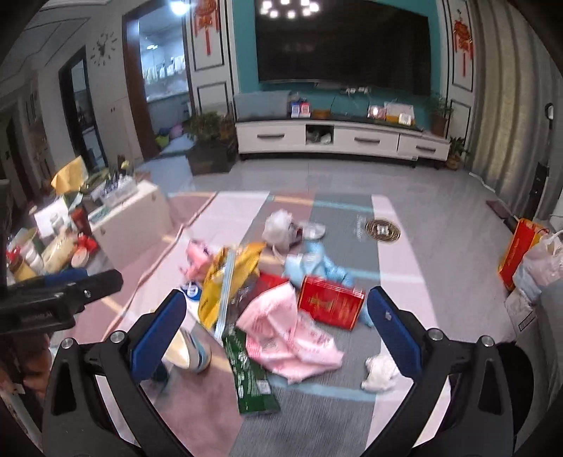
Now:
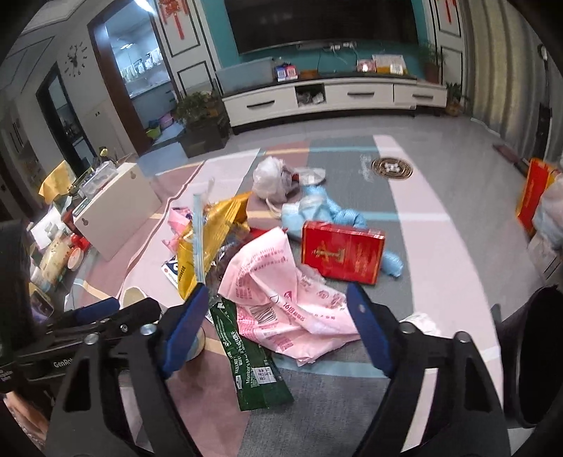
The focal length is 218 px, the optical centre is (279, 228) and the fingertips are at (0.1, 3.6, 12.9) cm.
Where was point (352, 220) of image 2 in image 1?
[341, 277]
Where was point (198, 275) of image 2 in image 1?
[222, 311]
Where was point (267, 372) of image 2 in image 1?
[266, 386]
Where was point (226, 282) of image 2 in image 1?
[243, 318]
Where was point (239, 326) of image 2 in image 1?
[247, 350]
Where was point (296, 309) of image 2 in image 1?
[294, 342]
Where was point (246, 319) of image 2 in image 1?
[253, 345]
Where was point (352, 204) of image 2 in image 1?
[344, 261]
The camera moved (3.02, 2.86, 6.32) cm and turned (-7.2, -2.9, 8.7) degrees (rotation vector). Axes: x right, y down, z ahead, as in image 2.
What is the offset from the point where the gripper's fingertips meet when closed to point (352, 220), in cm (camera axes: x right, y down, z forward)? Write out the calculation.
Same point in image 1: (341, 277)
Lens distortion: too large to triangulate
Depth ≈ 25.4 cm
Right of the camera ≈ 8.9 cm
Down from the camera ≈ -0.9 cm
Offset = (right, down, depth) - fingertips = (8.9, -0.9, 25.4) - (0.1, 3.6, 12.9) = (8.8, -4.5, 12.5) cm
Between the fingers? no
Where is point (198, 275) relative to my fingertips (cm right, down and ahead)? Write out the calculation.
Same point in image 1: (222, 311)
Lens distortion: small
Without the rotation = (222, 311) rotated by (7.2, 2.9, -8.7) degrees = (246, 287)
Parallax in x = 246 - 198 = 48 px
Pixels from centre = 246 - 279 = -33 px
Depth = (focal length * move right - pixels from centre * move ahead) / parallax = (218 * 3.02 - (-33) * 6.32) / 48 = (658.36 - (-208.56)) / 48 = 866.92 / 48 = 18.1 cm
Right of the camera ≈ -7.2 cm
Down from the camera ≈ 4.2 cm
Offset = (right, down, depth) - fingertips = (-7.2, 4.2, 18.1) - (0.1, 3.6, 12.9) = (-7.3, 0.6, 5.2) cm
Between the fingers? no
